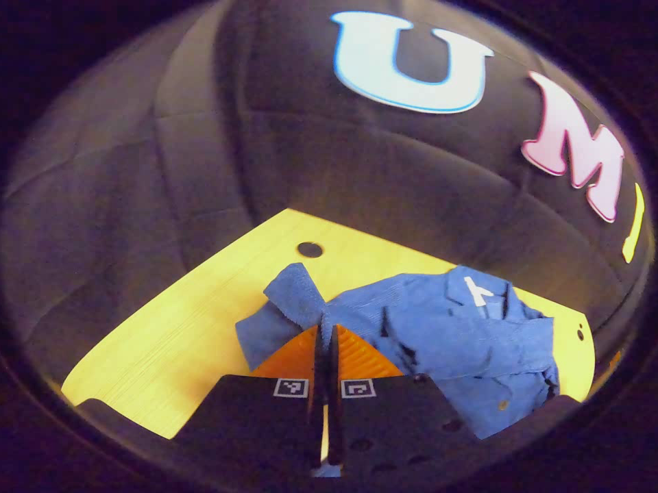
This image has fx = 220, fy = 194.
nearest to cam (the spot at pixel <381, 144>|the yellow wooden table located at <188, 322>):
the yellow wooden table located at <188, 322>
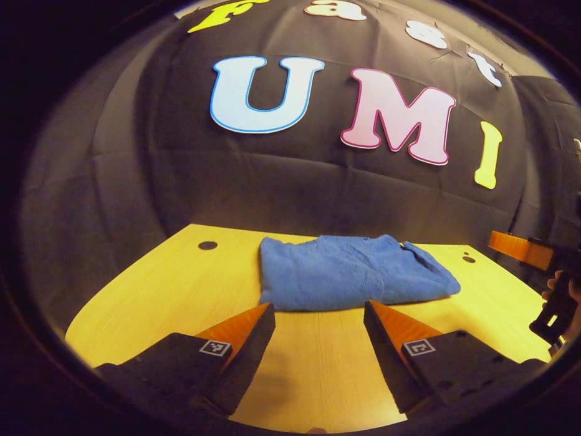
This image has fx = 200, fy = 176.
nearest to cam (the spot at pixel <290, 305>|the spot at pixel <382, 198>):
the spot at pixel <290, 305>
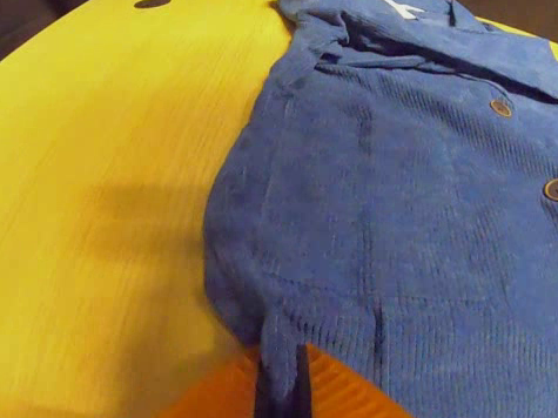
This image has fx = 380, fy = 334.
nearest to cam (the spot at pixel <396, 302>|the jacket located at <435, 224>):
the spot at pixel <396, 302>
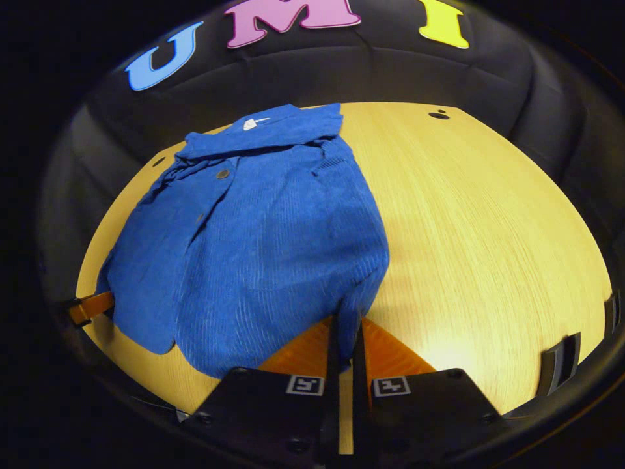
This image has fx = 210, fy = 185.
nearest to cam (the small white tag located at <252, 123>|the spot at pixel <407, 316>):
the spot at pixel <407, 316>
